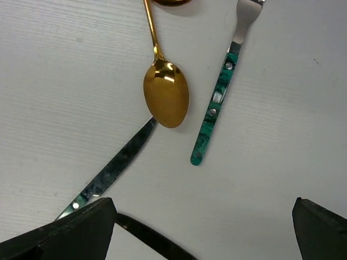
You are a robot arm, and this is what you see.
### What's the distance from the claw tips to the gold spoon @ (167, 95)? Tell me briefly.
Something like 15.8 centimeters.

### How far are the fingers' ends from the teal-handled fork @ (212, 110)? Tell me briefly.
It measures 16.3 centimeters.

